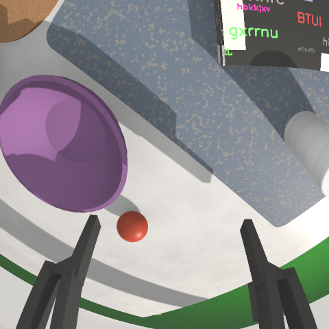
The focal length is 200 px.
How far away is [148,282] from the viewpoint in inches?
10.46

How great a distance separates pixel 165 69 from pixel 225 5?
0.050 meters

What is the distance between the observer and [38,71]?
111 mm

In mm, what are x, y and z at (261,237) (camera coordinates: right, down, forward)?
(101, 77, 187)

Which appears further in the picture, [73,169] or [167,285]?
[167,285]

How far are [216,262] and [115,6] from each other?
0.856 feet

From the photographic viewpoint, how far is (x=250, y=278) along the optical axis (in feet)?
0.806

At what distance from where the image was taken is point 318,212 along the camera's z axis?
16.3 cm

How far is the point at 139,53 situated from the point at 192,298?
0.360 m

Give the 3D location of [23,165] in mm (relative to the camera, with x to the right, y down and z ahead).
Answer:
(-105, 1, 125)

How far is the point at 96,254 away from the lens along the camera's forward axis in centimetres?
23.0

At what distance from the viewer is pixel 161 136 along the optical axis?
13.3 cm

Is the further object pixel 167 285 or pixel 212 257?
pixel 167 285

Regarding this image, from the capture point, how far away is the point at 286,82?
10.2 centimetres

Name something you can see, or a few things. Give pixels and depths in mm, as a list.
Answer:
- cylinder (324,153): 79 mm
- bowl (62,143): 136 mm
- ball (132,226): 154 mm

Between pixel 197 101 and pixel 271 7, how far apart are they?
70 mm

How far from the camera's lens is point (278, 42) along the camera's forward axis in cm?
7.8
